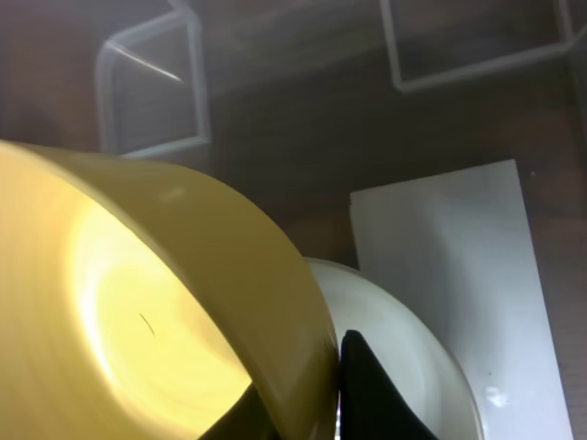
<question>Depth comparison between the surface at (451, 205) and the surface at (144, 91): which is farther?</question>
<answer>the surface at (144, 91)</answer>
<question>Would the surface at (542, 163) be farther from the viewpoint than the surface at (327, 235)?</question>
<answer>no</answer>
<question>Please report the distance between the lens and the surface at (299, 196).</question>
<answer>191 mm</answer>
<question>Any idea how far the surface at (327, 235) is from the surface at (542, 163)?</question>
<answer>95 mm</answer>
<question>In this image, is the surface at (558, 246) over 220 mm away from the camera?</question>
<answer>no</answer>
